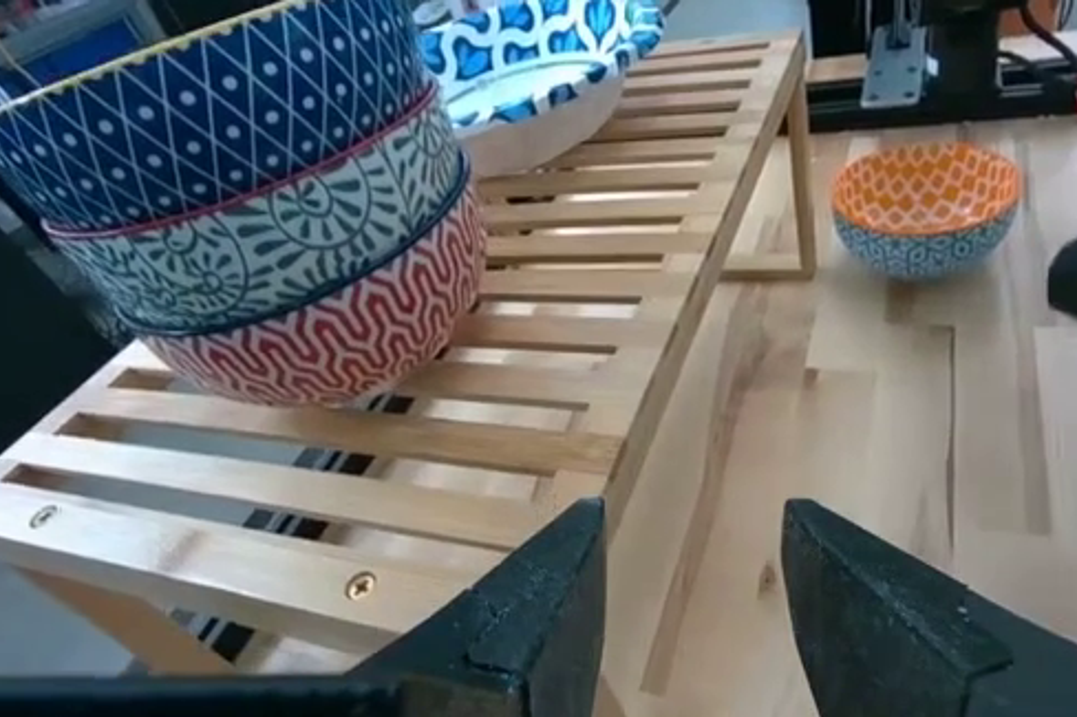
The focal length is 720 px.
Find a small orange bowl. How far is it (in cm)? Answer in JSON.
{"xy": [928, 204], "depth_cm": 51.6}
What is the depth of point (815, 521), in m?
0.096
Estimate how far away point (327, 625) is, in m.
0.193
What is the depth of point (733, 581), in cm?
36.5
